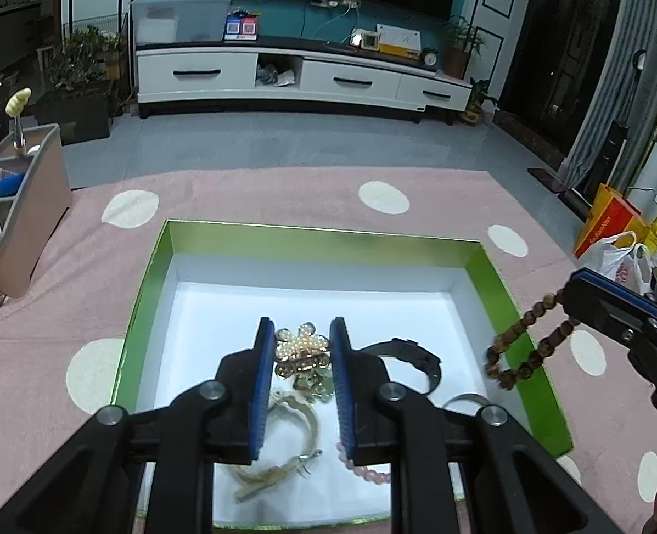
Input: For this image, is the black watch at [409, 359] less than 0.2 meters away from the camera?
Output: no
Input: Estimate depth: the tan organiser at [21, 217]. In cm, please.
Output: 21.3 centimeters
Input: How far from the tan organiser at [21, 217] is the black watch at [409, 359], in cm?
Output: 37.6 centimeters
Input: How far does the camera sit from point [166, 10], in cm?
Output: 106.6 centimeters
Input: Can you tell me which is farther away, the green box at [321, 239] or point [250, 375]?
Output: the green box at [321, 239]
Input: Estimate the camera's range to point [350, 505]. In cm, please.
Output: 18.5 centimeters
